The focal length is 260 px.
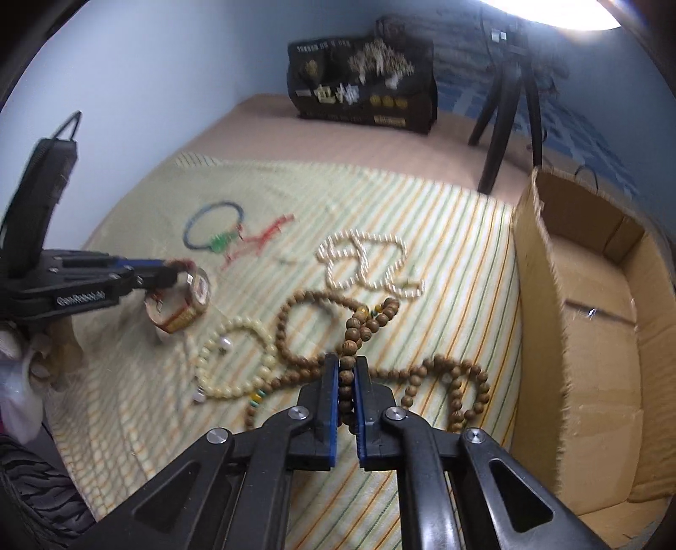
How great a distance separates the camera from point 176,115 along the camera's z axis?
1.172 feet

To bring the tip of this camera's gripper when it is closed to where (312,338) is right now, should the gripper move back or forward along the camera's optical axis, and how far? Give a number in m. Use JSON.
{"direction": "forward", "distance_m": 0.035}

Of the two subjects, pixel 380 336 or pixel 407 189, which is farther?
pixel 407 189

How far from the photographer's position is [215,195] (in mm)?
270

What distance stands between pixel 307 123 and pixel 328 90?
7.0cm

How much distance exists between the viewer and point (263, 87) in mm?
493

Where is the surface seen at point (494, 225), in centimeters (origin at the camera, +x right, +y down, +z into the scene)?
(14.0, -6.2, 20.0)

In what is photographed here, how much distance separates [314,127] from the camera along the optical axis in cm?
34.7

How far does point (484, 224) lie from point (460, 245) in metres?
0.040

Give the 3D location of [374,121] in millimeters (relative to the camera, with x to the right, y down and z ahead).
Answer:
(52, -257, 323)

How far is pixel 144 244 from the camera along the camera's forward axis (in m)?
0.244

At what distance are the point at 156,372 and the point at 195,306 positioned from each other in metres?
0.066

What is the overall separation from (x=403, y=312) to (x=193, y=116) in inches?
22.55

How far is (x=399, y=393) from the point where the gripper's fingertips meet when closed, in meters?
0.040

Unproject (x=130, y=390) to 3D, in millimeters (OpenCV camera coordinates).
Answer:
(-178, 81, 156)

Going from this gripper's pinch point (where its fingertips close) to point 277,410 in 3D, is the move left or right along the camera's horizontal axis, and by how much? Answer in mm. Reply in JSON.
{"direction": "left", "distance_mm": 38}

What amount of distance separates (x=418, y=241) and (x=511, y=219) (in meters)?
0.106

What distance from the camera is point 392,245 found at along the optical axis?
19.8cm

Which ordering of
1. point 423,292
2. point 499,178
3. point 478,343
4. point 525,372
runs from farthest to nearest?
point 499,178 > point 423,292 > point 478,343 > point 525,372

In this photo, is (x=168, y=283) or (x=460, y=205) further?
(x=460, y=205)

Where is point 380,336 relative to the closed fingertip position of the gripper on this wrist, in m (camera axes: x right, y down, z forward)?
(0.024, -0.011, 0.030)

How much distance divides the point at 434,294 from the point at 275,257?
125 millimetres

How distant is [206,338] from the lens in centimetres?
17.3

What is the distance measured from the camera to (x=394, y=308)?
146 millimetres

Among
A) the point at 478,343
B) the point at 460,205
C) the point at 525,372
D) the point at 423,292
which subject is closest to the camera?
the point at 525,372

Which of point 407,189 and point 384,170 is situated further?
point 384,170

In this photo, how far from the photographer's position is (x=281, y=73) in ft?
1.655
